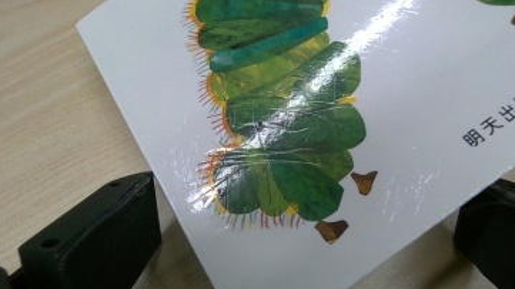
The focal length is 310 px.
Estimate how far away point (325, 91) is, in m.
0.087
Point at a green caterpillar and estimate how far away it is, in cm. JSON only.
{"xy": [281, 81], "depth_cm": 9.1}
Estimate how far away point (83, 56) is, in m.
0.130
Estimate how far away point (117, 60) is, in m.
0.105
